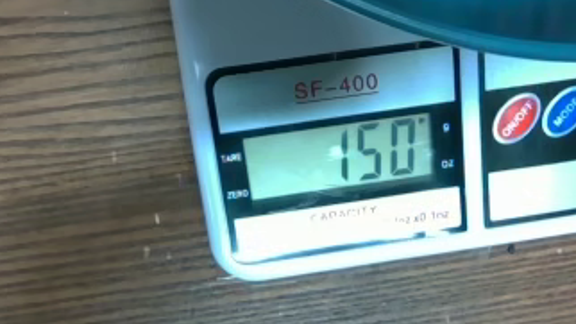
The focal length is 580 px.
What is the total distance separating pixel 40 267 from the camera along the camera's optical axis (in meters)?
0.178

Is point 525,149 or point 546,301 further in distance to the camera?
point 546,301

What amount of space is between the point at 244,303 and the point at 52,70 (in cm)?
9.1

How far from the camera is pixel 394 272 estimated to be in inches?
7.31

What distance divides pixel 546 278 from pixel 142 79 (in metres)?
0.144

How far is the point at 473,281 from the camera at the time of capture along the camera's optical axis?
0.188 meters

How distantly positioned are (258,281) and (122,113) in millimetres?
66

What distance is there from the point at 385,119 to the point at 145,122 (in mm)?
71

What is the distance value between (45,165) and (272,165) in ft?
0.228

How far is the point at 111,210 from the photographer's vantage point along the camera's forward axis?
17.7 centimetres

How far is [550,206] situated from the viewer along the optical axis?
17.0 centimetres

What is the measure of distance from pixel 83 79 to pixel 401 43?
92 mm

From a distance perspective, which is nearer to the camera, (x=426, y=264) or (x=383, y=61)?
(x=383, y=61)

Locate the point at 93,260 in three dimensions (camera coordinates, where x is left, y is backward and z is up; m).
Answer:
(0.060, -0.179, -0.030)

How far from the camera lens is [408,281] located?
18.6 centimetres

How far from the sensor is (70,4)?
0.168m

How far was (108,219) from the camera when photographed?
17.7cm

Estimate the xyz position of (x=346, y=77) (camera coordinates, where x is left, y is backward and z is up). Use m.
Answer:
(-0.016, -0.156, 0.022)

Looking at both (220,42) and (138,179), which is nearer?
(220,42)

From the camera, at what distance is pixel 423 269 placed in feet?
0.611

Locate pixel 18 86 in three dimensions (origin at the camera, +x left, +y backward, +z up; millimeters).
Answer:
(79, -170, 22)
